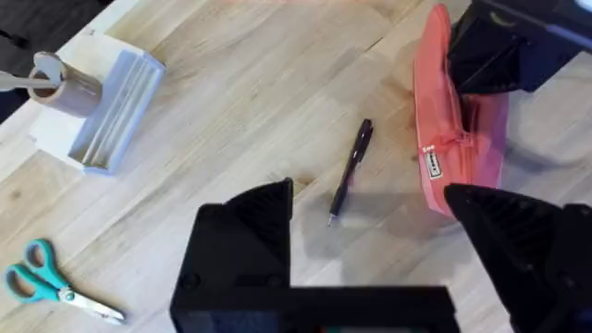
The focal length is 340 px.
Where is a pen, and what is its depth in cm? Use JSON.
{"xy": [350, 171], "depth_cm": 42.1}
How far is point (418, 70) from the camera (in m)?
0.391
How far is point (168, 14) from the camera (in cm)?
52.8
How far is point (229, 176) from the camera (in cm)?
45.9
